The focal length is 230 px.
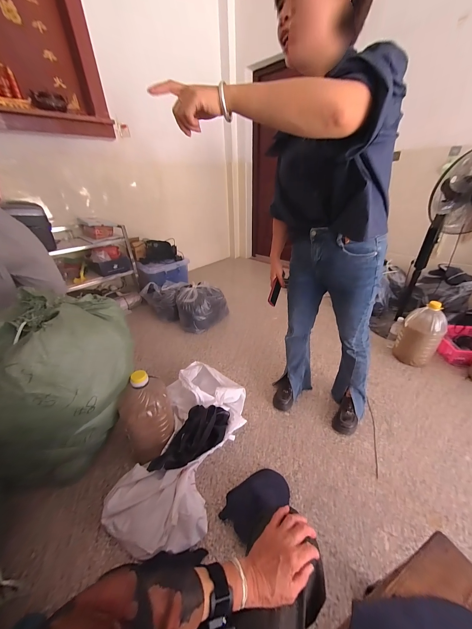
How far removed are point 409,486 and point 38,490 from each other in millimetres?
1404

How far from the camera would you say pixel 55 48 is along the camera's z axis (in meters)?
1.396

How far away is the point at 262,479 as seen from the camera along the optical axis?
34.56 inches

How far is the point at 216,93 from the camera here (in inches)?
17.12

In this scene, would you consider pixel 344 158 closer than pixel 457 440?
Yes

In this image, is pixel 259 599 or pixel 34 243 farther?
pixel 34 243

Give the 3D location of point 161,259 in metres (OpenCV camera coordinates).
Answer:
(-0.643, -0.474, 1.961)

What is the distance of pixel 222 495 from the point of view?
87.1cm

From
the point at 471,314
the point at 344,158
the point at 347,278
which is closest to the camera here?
the point at 344,158

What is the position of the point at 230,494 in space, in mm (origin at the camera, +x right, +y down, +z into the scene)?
(-22, 667, 842)

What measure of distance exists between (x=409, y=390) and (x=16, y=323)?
1750mm

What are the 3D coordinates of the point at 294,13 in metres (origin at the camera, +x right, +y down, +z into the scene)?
(0.125, -0.641, 0.482)

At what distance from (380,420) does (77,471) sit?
4.457ft

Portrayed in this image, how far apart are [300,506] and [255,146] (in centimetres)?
290.6

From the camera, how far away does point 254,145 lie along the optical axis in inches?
93.28

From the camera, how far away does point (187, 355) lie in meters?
1.516

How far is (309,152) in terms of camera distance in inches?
23.64

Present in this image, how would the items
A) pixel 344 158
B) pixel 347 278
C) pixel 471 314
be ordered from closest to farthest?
1. pixel 344 158
2. pixel 347 278
3. pixel 471 314

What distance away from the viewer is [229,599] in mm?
335

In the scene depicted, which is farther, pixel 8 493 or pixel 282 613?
pixel 8 493

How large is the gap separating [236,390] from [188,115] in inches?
43.04

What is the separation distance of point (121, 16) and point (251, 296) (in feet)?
6.967

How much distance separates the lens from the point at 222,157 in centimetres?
242.7
